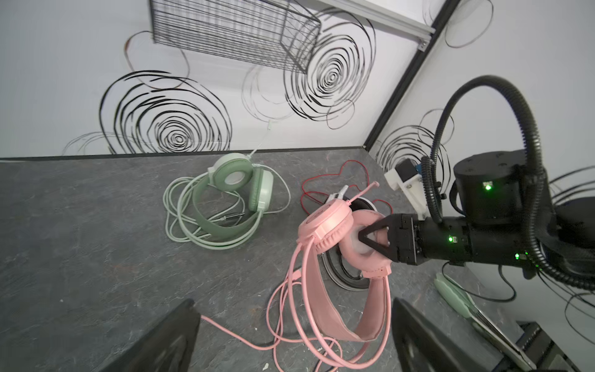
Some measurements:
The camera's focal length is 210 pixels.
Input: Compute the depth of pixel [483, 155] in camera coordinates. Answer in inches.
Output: 9.7
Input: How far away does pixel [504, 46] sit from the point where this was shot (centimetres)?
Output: 55.4
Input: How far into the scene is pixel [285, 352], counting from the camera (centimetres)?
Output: 36.1
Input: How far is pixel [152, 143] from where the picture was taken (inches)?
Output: 23.1
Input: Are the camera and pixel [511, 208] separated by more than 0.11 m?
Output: yep
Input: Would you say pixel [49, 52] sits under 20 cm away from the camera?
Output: nope
